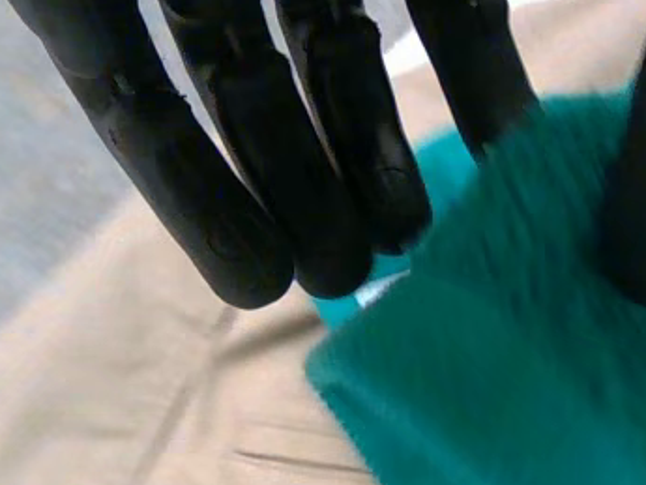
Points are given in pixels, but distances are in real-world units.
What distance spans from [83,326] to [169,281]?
3.9 centimetres

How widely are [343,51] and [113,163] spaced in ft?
1.56

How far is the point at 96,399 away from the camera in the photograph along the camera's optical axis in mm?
311

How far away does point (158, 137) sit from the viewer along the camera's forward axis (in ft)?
0.39

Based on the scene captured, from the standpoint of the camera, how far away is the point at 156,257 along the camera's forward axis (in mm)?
326

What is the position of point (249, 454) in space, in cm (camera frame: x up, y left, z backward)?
(-7.8, 2.6, -26.9)

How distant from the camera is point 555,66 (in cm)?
32.4

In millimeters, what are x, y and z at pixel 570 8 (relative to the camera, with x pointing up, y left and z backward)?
(110, -116, -343)

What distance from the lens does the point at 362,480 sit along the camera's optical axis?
0.788 ft

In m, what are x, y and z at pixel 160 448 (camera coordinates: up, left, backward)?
(-0.083, 0.064, -0.298)

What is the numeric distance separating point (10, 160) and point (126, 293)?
0.965ft

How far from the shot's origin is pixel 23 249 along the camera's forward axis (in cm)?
58.8

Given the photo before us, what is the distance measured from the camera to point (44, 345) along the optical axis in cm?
31.9

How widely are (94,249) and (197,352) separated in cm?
6.7

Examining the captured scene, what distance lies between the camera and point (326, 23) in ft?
0.44

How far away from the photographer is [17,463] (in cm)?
30.2
